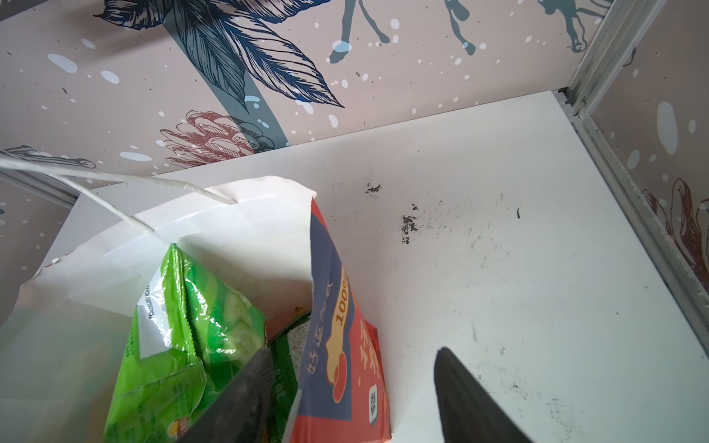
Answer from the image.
> In a camera coordinate system whose z axis points into the scene, would the bright green packet near <184, 326> sit at a higher z than the darker green packet near <285, 345>?
no
> Suppose the darker green packet near <285, 345> and the bright green packet near <184, 326> traded spots. Would the darker green packet near <285, 345> then be nearer the camera than the bright green packet near <184, 326>?
yes
> Scanning the photo from its right edge to its left, does the centre come after or before the bright green packet near <184, 326>?
before
